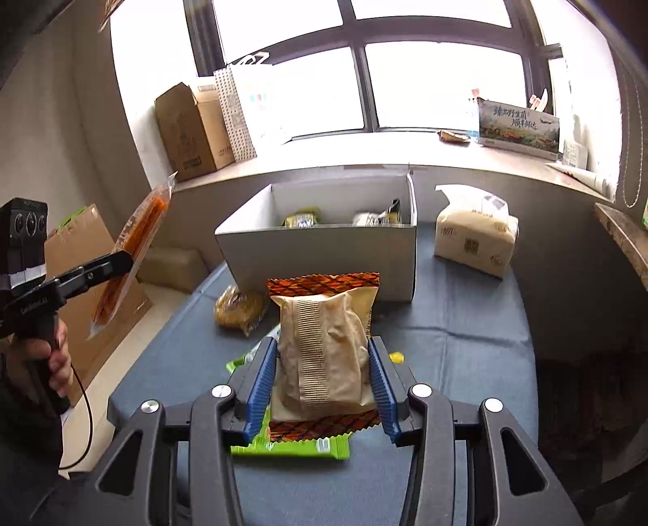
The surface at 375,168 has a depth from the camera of 47.8 centimeters.
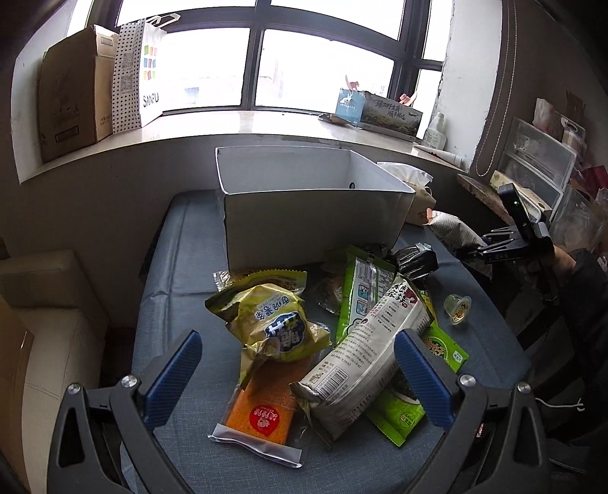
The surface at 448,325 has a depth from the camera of 29.1 centimeters.
